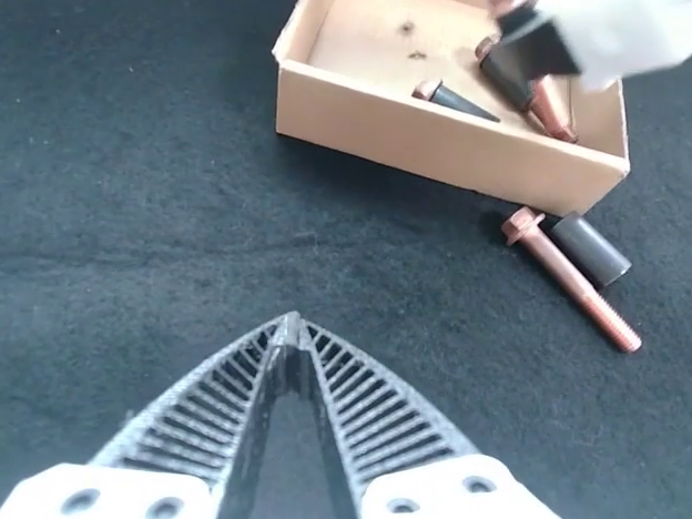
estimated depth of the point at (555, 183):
20.8 cm.
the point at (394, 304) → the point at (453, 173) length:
6.3 cm.
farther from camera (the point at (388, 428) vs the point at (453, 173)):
The point at (453, 173).
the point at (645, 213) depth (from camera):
25.0 cm.
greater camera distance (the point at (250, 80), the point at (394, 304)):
The point at (250, 80).
